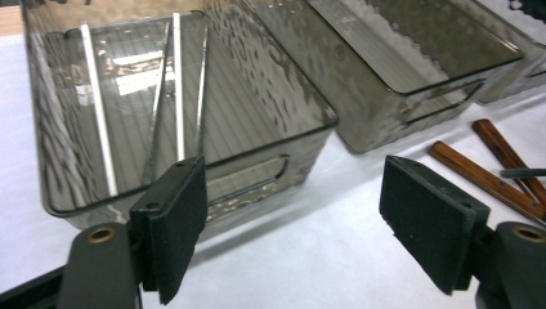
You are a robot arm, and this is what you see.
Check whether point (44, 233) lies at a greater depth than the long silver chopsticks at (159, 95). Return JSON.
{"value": false}
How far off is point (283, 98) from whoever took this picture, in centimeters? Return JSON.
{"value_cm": 22.2}
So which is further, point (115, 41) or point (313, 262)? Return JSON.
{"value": "point (115, 41)"}
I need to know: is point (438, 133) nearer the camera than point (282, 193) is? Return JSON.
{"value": false}
